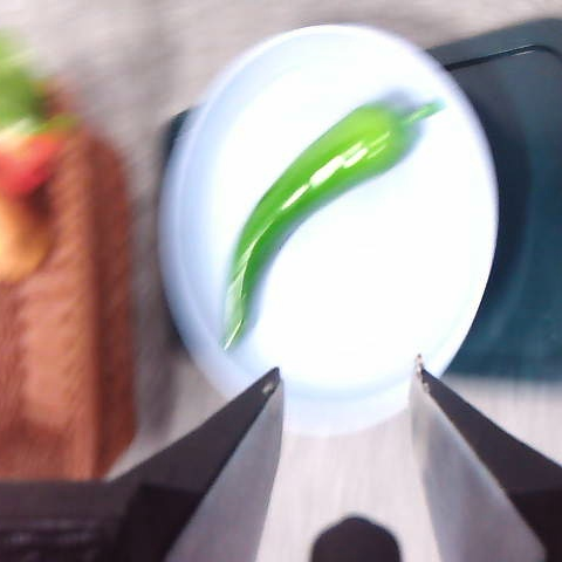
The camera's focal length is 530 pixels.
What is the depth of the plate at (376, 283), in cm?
27.7
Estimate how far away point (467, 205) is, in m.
0.238
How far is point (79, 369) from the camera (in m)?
0.327
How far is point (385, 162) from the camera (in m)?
0.249
